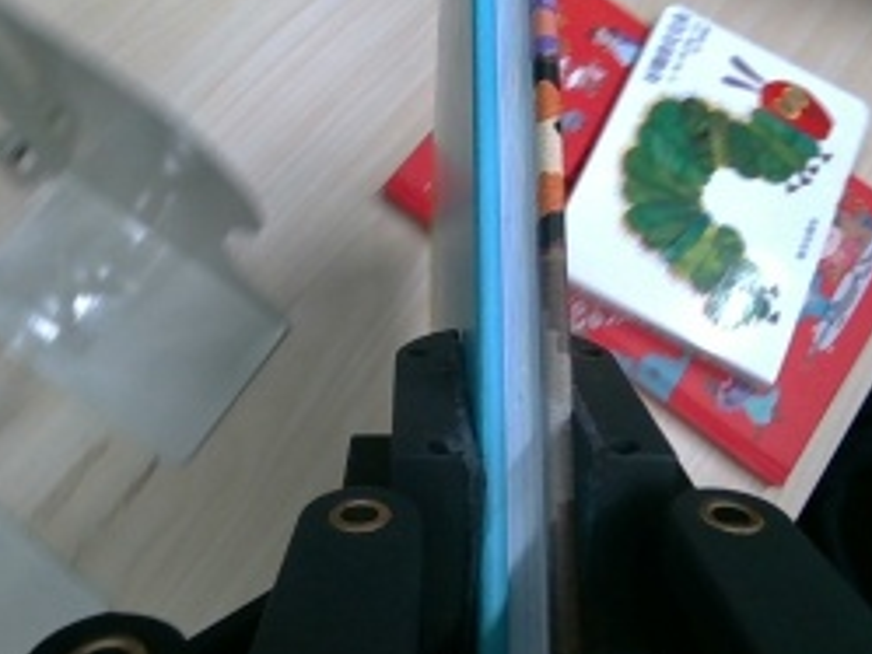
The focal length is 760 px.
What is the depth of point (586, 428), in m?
0.083
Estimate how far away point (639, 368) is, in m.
0.377
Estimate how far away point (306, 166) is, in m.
0.393
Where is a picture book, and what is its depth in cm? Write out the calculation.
Position in the image: (705, 194)
Endpoints: (603, 136), (822, 246)
Size in the image = √((822 - 603)² + (246 - 136)²) = 245 px
True size ≈ 12.5 cm
Distance from the camera = focal length × true size / size in the image = 760 × 12.5 / 245 = 38.8 cm
